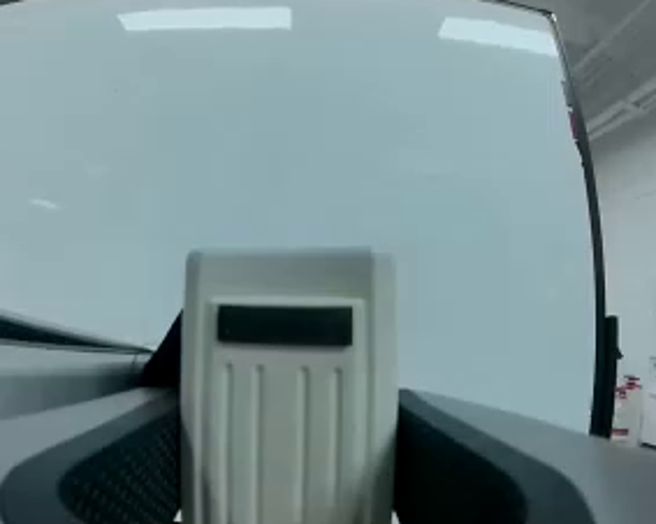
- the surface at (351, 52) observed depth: 52.3cm
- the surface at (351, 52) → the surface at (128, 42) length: 41.0cm
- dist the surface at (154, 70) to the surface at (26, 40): 36.8cm
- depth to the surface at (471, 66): 53.8cm
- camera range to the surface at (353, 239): 50.8cm
